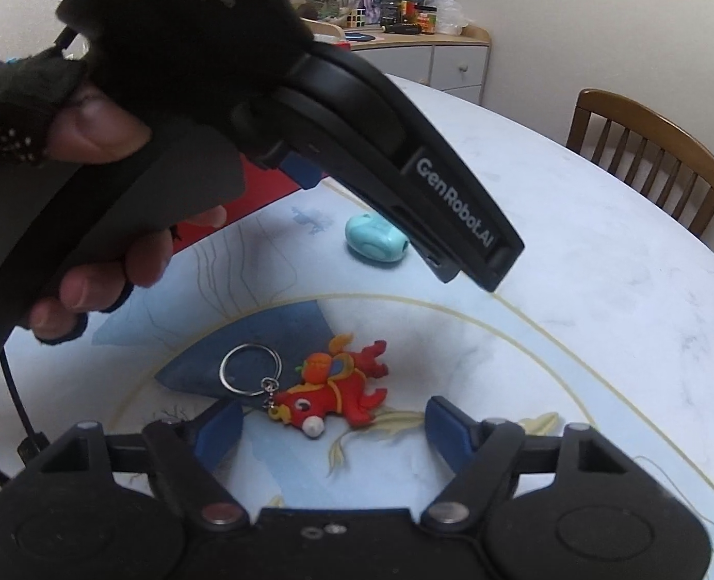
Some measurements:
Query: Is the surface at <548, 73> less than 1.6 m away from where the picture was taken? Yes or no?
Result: yes
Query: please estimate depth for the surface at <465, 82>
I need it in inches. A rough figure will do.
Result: Roughly 38 in from the viewpoint.
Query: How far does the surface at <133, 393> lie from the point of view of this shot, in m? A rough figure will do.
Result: Its depth is about 0.16 m.
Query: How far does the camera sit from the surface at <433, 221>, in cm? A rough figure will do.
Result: Looks like 10 cm.
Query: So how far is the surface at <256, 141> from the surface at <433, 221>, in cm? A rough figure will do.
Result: That's roughly 5 cm.
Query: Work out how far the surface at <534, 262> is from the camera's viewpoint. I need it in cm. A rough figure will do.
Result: 24 cm.
